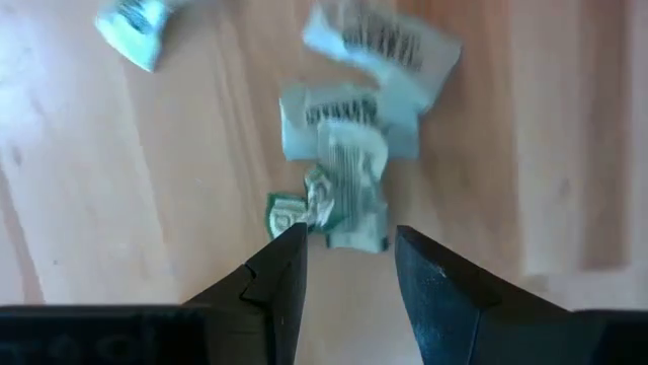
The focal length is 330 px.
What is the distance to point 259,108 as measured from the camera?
0.157m

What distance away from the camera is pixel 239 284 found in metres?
0.066

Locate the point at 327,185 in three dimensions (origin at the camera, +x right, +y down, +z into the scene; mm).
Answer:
(0, 0, 151)

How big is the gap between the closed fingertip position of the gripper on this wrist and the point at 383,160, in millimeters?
48

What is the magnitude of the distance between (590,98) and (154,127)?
7.91 inches

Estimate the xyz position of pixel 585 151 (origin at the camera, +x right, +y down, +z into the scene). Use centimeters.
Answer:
(11.2, -1.5, 14.0)

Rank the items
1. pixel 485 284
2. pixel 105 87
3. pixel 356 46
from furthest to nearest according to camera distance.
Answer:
pixel 105 87 → pixel 356 46 → pixel 485 284

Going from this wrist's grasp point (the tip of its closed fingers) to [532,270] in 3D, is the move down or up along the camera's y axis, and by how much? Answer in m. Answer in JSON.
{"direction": "down", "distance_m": 0.021}

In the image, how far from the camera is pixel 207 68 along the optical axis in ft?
0.516

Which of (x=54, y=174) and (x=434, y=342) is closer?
(x=434, y=342)

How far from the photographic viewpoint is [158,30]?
0.494ft

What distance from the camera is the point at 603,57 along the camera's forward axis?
0.132 metres

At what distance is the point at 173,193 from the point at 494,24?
17.0cm

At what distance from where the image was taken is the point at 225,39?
0.153 meters

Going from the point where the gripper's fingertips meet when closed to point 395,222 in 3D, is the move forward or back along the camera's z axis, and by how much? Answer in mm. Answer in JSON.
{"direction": "forward", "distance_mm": 48}

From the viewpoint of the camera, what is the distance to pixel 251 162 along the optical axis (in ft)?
0.533

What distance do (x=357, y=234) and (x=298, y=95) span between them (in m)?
0.071

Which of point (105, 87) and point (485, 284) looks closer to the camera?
point (485, 284)

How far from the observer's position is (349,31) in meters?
0.137

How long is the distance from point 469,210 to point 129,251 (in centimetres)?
18.1

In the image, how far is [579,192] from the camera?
0.469ft

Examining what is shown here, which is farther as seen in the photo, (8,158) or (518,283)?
(8,158)

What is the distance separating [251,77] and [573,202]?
15.7 cm

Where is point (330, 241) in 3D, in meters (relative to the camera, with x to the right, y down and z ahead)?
(0.002, 0.027, 0.160)

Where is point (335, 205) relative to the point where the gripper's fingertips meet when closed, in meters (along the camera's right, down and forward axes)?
(-0.006, -0.010, 0.043)

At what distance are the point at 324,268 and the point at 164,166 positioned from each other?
98 mm

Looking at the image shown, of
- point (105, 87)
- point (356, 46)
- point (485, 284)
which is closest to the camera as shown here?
point (485, 284)
